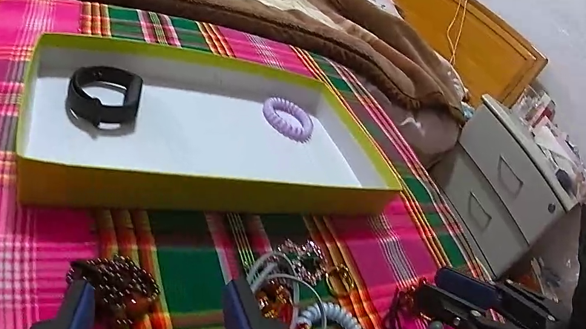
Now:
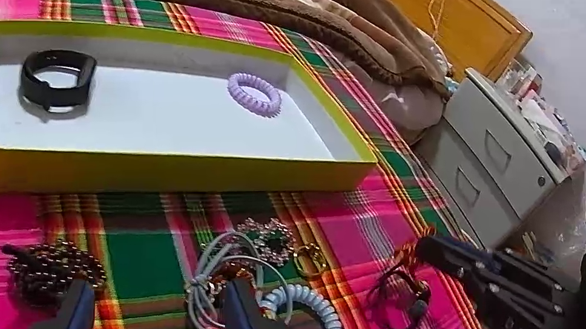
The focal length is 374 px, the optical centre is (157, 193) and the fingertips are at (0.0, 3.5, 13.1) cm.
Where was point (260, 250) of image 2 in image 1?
[297, 269]
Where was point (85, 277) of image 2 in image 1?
[138, 291]
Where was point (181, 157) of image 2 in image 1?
[224, 180]
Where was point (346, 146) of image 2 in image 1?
[372, 173]
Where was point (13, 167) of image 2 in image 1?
[68, 181]
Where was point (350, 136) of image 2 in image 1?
[376, 163]
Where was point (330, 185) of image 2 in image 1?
[357, 210]
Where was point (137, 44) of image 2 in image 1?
[177, 64]
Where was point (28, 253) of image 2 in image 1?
[89, 266]
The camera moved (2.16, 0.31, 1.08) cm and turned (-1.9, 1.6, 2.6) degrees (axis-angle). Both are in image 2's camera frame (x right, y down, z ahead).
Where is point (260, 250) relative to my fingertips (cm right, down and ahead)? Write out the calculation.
In image 1: (297, 269)
Lens distortion: too large to triangulate
Estimated depth ≈ 20.0 cm
Right of the camera ≈ 5.7 cm
Down from the camera ≈ 3.2 cm
From the fingertips = (right, down, depth) - fingertips = (5.7, 3.2, 20.0) - (0.0, 3.5, 13.1) = (5.7, -0.3, 6.9) cm
Between the fingers? no
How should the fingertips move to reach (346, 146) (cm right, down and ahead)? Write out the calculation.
In image 1: (372, 173)
Lens distortion: too large to triangulate
Estimated depth ≈ 27.7 cm
Right of the camera ≈ 15.6 cm
Down from the camera ≈ -3.8 cm
From the fingertips = (right, down, depth) - fingertips = (15.6, -3.8, 27.7) - (0.0, 3.5, 13.1) = (15.6, -7.3, 14.6) cm
Between the fingers? no
